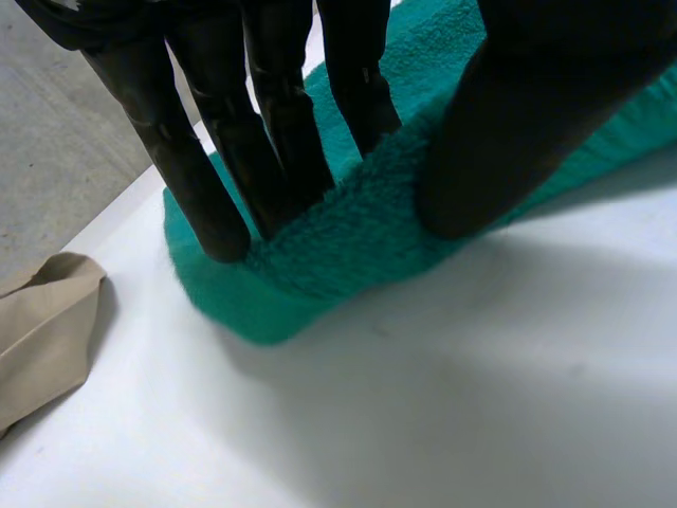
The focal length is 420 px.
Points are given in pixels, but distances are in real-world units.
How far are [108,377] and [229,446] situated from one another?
0.316ft

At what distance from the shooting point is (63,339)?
0.187 meters

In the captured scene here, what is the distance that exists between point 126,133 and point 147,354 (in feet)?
1.541

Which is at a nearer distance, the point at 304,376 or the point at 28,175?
the point at 304,376

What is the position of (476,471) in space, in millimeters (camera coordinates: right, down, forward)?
(26, 41, 80)

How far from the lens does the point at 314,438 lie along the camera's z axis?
105 millimetres

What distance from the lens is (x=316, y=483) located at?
9.6 cm

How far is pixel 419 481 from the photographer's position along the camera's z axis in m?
0.084

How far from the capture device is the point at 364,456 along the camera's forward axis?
9.4cm

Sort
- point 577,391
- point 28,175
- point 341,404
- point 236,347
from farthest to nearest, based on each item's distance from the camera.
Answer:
point 28,175 → point 236,347 → point 341,404 → point 577,391

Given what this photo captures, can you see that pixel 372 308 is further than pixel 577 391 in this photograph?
Yes

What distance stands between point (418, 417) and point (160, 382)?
0.358 ft

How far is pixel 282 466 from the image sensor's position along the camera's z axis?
4.08 inches

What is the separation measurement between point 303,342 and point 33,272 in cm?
26.5

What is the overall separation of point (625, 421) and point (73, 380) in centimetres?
20.7

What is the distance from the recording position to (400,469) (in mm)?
88

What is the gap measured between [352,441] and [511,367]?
40mm

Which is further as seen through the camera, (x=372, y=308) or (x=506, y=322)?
(x=372, y=308)

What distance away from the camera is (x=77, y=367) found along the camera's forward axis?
0.615ft

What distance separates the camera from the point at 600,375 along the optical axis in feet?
0.266

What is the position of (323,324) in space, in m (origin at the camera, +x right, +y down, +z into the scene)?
(-0.005, 0.022, 0.134)

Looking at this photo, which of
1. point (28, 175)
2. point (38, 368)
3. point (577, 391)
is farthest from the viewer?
point (28, 175)

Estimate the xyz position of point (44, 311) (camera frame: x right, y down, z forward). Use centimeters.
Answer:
(-16.5, 3.0, 23.1)
